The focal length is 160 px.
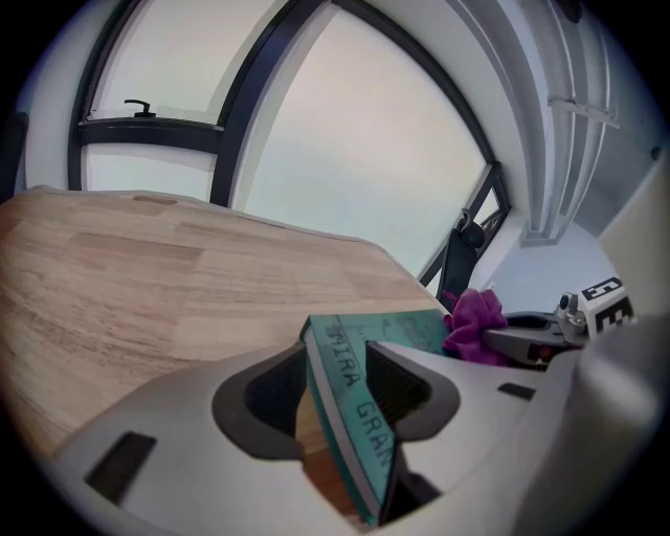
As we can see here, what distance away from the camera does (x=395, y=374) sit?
0.075m

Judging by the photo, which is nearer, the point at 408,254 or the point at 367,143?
the point at 367,143

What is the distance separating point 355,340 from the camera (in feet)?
0.413

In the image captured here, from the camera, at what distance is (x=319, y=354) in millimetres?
103

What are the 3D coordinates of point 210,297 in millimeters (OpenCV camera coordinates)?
(-126, 31, 132)

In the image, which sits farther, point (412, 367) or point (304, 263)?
point (304, 263)

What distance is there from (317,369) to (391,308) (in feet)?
0.631

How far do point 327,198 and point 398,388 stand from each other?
2.577ft

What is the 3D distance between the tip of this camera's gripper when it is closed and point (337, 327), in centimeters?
2.2

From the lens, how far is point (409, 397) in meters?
0.063

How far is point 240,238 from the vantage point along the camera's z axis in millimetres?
238

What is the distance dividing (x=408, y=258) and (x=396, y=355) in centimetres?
122.7

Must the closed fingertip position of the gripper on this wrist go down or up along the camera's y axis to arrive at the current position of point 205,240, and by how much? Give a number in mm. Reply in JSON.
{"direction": "up", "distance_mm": 94}

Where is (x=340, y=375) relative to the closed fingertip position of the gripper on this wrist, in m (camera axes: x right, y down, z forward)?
(-0.005, 0.020, -0.015)

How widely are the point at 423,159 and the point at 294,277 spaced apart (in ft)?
3.217

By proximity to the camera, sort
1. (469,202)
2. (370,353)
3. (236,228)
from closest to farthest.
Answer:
(370,353), (236,228), (469,202)

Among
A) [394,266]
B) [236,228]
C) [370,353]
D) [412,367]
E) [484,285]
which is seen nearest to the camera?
[412,367]

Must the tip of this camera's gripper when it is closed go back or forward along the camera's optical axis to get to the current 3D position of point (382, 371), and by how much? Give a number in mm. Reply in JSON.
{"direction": "back", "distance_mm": 23}

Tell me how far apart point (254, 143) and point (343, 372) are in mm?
779

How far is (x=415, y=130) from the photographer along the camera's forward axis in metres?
0.619

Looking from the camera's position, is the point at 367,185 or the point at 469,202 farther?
the point at 469,202

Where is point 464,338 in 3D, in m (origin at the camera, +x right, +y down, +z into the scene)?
(0.151, 0.085, 0.148)

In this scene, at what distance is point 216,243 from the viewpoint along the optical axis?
19.9 centimetres

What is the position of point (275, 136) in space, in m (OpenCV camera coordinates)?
(-0.248, -0.533, 0.511)

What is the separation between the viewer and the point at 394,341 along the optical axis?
0.146m

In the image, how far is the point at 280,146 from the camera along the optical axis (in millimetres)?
539

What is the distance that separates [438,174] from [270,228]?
41.14 inches
